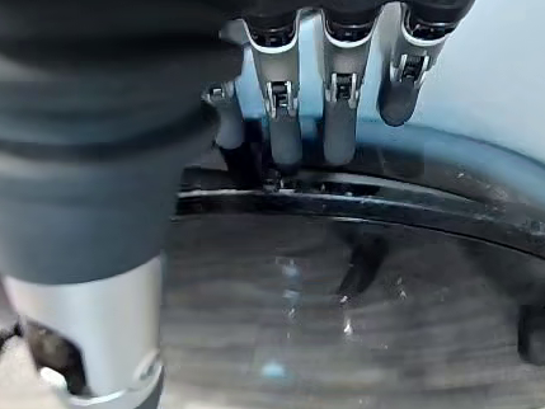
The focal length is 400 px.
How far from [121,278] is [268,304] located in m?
0.19

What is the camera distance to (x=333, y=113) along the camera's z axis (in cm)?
15.3

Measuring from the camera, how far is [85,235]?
0.221ft

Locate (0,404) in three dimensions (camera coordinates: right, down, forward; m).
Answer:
(-0.670, 0.497, 1.029)

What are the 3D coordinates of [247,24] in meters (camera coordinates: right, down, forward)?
(-0.007, -0.051, 0.117)

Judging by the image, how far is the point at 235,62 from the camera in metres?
0.07

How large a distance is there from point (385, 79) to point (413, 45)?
0.02 m

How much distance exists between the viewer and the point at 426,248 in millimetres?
192

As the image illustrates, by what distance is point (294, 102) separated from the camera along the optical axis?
0.492 ft

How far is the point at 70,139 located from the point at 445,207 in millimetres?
155

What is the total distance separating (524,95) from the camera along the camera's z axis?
159 millimetres

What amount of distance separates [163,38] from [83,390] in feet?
0.23

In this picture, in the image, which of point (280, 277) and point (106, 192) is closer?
point (106, 192)

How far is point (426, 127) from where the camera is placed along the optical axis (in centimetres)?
17.3

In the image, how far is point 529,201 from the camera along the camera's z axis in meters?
0.18

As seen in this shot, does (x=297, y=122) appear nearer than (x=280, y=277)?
Yes

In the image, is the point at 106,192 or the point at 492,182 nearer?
the point at 106,192
